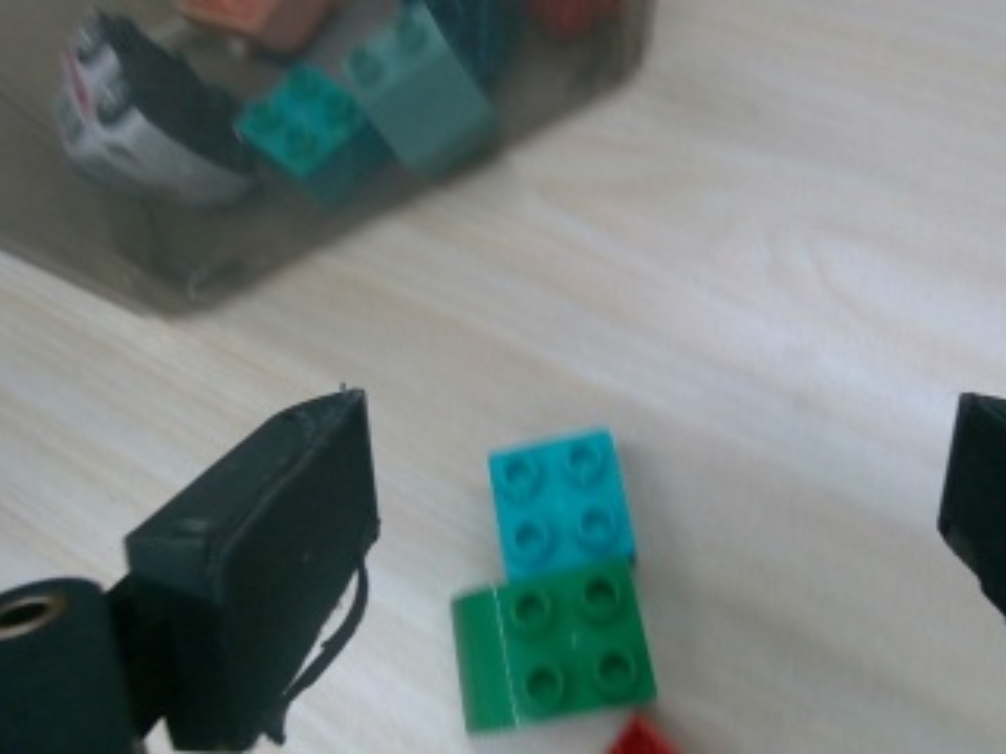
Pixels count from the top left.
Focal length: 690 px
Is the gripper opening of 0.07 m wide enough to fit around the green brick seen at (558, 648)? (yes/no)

Yes

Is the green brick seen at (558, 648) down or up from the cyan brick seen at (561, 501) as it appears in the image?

Down

